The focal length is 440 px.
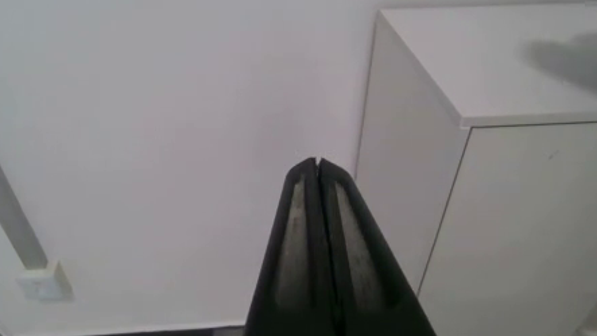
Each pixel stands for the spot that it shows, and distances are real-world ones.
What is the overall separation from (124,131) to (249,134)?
18.3 centimetres

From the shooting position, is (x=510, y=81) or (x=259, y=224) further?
(x=259, y=224)

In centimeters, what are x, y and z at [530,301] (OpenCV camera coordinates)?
(28.2, 16.3, 54.0)

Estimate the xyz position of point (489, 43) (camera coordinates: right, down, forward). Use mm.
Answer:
(198, -128, 473)

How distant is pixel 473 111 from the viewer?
36.4 cm

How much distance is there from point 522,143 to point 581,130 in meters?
0.049

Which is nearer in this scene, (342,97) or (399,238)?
(399,238)

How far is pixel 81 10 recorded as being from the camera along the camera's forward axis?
53.4cm

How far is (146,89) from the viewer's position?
0.605 m

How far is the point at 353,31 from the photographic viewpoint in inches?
23.37

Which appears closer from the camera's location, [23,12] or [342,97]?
[23,12]

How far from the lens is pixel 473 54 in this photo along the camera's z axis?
451 mm

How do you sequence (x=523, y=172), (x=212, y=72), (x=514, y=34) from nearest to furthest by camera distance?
(x=523, y=172) → (x=514, y=34) → (x=212, y=72)

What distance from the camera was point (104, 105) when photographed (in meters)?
0.610

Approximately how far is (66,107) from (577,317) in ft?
2.457

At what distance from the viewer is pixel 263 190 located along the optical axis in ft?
2.419

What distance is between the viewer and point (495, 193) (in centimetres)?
40.2

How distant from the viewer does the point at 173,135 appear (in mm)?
653

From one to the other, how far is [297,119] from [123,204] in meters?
0.322

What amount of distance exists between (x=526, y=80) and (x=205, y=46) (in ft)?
1.236

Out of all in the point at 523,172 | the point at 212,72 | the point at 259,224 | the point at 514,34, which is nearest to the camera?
the point at 523,172

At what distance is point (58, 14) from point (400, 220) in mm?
482

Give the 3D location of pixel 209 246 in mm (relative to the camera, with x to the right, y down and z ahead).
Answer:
(-166, 145, 805)
